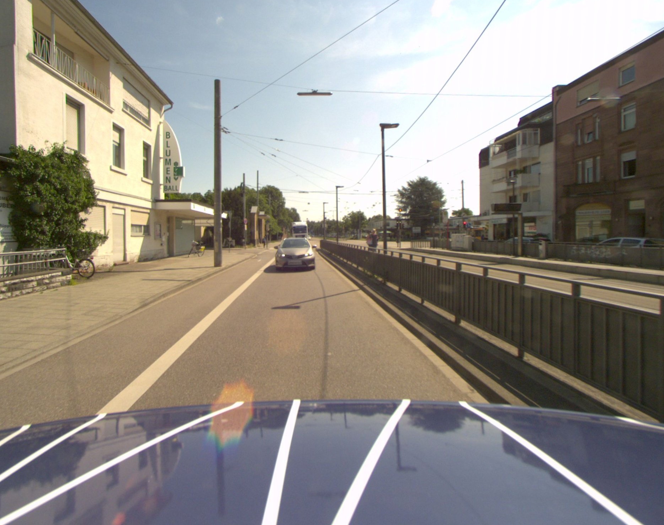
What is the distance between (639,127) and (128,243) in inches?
1317

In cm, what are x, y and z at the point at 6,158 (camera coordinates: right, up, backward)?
(-900, 286, -777)

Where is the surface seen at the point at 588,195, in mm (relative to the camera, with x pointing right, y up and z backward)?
(19600, 5370, -27236)

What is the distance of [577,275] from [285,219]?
6843 cm

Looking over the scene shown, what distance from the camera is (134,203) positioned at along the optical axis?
15.4 m

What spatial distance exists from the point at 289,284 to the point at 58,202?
8080mm

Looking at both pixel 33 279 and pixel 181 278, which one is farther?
pixel 181 278

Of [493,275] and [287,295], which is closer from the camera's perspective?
[287,295]

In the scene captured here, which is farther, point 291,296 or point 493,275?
point 493,275

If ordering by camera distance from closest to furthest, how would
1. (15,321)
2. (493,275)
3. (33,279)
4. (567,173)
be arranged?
(15,321) < (33,279) < (493,275) < (567,173)

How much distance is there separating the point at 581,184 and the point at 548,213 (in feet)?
16.3

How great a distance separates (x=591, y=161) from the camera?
28053mm

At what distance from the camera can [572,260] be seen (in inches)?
700

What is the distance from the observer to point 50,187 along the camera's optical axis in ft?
29.8

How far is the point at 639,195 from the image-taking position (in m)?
24.4

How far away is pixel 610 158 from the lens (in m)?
26.3

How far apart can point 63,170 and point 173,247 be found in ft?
35.4

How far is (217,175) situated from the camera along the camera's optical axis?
1448 cm

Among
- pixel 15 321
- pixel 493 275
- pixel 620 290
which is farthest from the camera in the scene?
pixel 493 275

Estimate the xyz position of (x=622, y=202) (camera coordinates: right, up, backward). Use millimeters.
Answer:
(20629, 4460, -25611)

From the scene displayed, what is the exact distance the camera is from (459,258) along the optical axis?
24.3 m

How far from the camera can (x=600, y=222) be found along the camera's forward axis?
2755 cm

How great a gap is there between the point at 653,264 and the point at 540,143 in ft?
76.8
